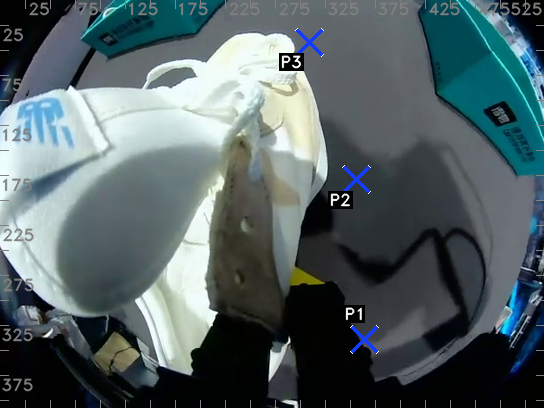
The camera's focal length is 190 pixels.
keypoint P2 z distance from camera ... 18.8 centimetres
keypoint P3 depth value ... 18.5 centimetres
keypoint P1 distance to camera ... 19.3 centimetres
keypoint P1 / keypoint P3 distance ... 43.0 centimetres
